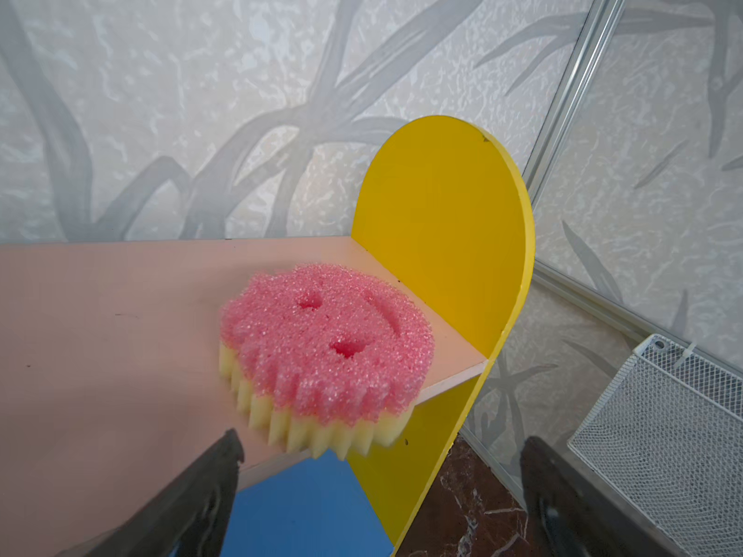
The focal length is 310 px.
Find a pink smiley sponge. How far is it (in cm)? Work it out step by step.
Position in the image: (326, 339)
Endpoints: (220, 328), (418, 393)
Size in the image = √((418 − 220)² + (393 − 328)²) = 208 px
Real size ≈ 9.3 cm
Depth = focal length × real size ÷ size in the image = 310 × 9.3 ÷ 208 = 13.9 cm
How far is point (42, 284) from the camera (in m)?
0.179
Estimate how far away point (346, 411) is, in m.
0.128
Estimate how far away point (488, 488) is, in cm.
59.1
